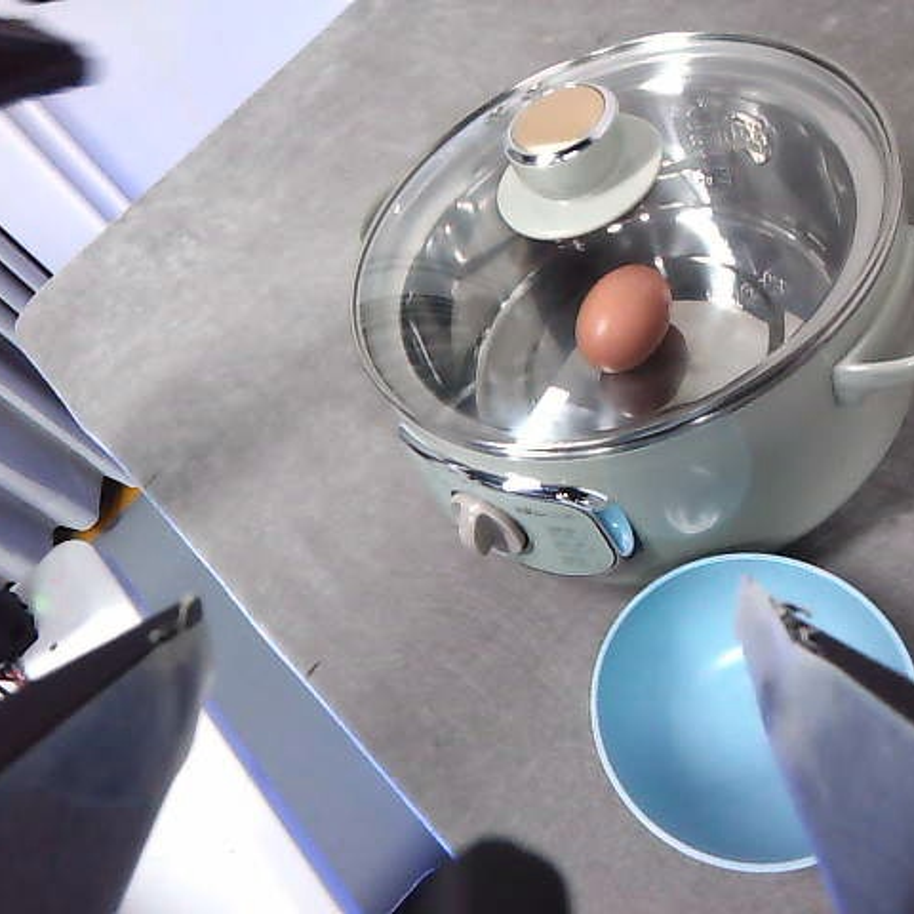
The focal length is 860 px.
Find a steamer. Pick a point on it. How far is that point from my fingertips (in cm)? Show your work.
Where the fingertips would meet: at (480, 620), depth ≈ 13.4 cm
Steamer: at (715, 459), depth ≈ 32.2 cm
Ahead = object depth - fingertip depth = 32.2 - 13.4 = 18.8 cm
Right of the fingertips ≈ 8.8 cm
Down from the fingertips ≈ -2.4 cm
Total distance = √(ahead² + right² + down²) = √(18.8² + 8.8² + (-2.4)²) = 20.9 cm
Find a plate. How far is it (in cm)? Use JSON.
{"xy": [715, 732], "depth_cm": 36.5}
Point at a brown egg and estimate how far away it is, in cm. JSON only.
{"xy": [623, 317], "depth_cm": 40.8}
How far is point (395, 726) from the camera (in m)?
0.436
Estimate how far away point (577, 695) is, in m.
0.409
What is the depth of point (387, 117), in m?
0.746
